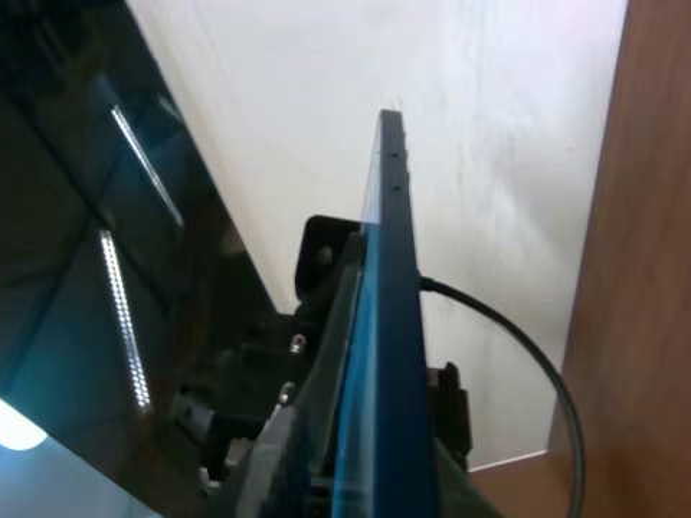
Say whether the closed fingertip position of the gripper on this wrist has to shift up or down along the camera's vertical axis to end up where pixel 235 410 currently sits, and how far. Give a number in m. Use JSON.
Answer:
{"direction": "down", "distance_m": 0.027}

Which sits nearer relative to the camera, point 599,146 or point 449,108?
point 449,108

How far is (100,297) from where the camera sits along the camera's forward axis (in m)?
1.487

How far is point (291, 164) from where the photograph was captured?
0.441 metres

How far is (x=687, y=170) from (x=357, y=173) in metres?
0.274

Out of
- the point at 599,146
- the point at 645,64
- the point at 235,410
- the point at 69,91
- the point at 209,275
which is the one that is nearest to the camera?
the point at 235,410

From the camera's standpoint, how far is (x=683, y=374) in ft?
1.392

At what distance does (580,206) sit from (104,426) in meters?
2.057

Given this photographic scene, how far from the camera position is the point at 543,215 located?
52.0cm

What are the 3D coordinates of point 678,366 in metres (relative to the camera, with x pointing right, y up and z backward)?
(0.312, -0.100, -0.429)

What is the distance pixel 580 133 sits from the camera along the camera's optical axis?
45.3 centimetres

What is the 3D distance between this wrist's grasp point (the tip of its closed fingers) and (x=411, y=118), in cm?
37.1

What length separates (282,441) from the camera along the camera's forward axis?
0.081m

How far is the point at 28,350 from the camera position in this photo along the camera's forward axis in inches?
62.84

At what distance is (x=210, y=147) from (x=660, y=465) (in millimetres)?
578

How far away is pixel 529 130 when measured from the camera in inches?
17.53

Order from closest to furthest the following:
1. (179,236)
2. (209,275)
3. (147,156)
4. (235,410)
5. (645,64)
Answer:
(235,410) → (645,64) → (147,156) → (179,236) → (209,275)

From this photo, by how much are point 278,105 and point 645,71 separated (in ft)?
1.003

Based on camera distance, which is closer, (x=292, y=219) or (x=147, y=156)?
(x=292, y=219)

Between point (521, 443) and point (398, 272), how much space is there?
0.947 m

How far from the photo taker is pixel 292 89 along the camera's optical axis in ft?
1.293

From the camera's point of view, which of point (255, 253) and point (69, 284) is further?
point (69, 284)

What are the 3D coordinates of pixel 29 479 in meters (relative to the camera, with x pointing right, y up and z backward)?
(-1.003, -0.701, -1.486)

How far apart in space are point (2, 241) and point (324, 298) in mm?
1465

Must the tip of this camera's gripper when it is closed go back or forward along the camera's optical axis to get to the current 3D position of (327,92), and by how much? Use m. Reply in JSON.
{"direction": "forward", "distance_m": 0.305}

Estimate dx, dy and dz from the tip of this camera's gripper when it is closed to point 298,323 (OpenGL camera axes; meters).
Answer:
(-0.021, 0.008, -0.100)

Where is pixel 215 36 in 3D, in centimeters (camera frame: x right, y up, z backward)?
(-10.0, 17.1, -35.8)
